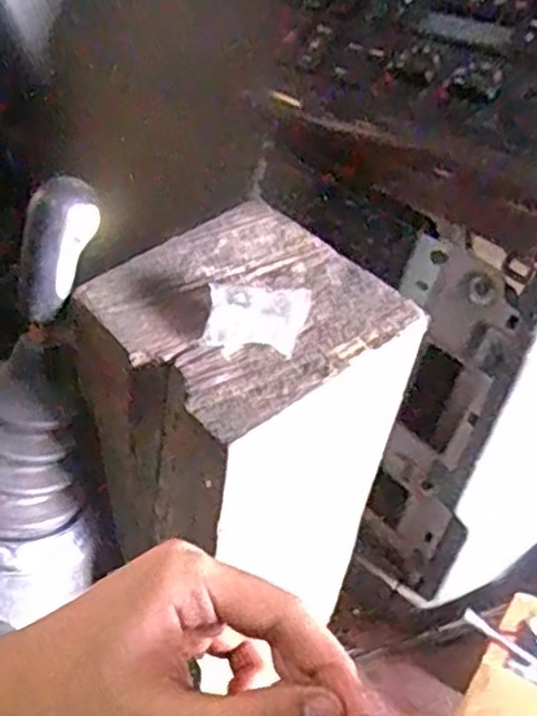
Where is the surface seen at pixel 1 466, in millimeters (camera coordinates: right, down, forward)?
(-219, 89, 601)

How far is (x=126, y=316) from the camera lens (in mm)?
565

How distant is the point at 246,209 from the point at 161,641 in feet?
1.503

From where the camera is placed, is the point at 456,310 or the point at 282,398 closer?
the point at 282,398

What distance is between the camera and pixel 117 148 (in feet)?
3.741

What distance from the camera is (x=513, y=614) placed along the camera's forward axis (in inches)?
36.77

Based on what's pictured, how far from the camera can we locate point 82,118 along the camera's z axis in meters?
1.137

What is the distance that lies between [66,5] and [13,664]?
853 millimetres

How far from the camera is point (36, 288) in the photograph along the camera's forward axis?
571 millimetres

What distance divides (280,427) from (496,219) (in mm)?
252

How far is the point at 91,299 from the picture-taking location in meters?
0.575

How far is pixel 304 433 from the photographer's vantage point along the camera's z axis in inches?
22.18

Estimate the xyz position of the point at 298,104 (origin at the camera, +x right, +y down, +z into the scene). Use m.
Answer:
(0.023, -0.234, 0.764)

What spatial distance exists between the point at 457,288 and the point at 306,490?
22.1 centimetres

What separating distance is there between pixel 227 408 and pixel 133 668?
0.263 m

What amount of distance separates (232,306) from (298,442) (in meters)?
0.110

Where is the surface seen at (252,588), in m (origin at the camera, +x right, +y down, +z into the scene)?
(-0.006, 0.086, 0.281)

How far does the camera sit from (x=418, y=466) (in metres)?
0.870

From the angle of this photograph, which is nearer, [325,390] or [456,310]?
[325,390]

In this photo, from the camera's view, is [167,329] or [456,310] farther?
[456,310]

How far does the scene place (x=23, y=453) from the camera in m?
0.599
